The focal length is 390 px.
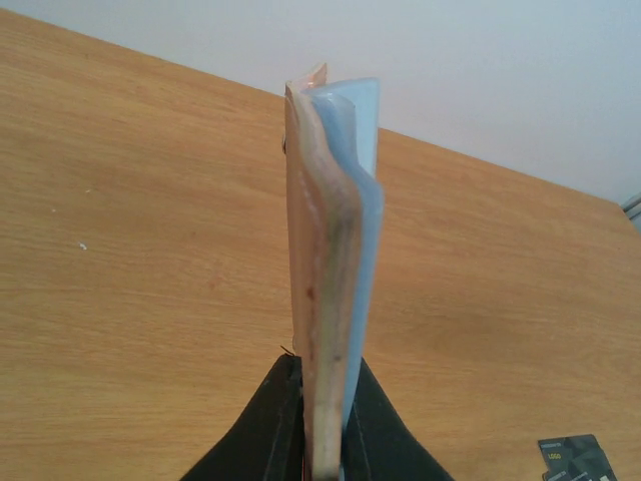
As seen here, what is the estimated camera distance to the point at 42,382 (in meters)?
0.257

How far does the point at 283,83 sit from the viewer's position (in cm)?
55.4

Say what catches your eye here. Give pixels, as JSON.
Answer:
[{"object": "holder", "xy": [331, 251]}]

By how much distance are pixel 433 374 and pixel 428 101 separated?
405mm

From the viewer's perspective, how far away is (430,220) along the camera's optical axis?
52.2 centimetres

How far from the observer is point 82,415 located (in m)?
0.255

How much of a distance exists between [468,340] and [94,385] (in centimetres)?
35.2

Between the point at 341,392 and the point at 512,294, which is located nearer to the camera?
the point at 341,392

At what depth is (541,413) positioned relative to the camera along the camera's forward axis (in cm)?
39.9

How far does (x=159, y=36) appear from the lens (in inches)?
19.43

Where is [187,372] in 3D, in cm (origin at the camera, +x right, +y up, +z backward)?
(-9.8, -10.2, -29.5)

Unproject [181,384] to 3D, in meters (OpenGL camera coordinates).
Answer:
(-0.100, -0.109, -0.288)

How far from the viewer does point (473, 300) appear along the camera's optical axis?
46.3cm

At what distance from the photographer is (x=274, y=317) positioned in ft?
1.150

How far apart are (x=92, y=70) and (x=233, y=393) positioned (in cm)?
39.9

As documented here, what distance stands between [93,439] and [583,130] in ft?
2.560

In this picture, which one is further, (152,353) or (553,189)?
(553,189)

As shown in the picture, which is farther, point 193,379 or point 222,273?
point 222,273
